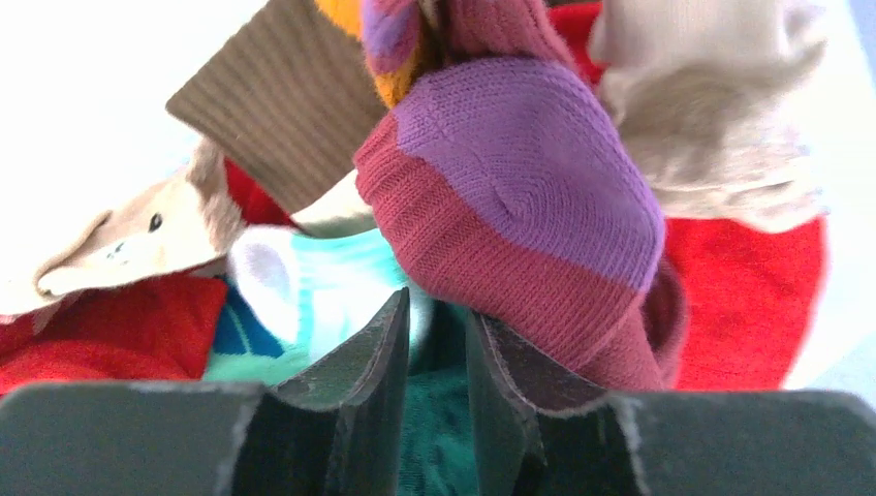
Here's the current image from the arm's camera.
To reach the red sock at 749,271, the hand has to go right.
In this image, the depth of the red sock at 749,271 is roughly 147 millimetres.
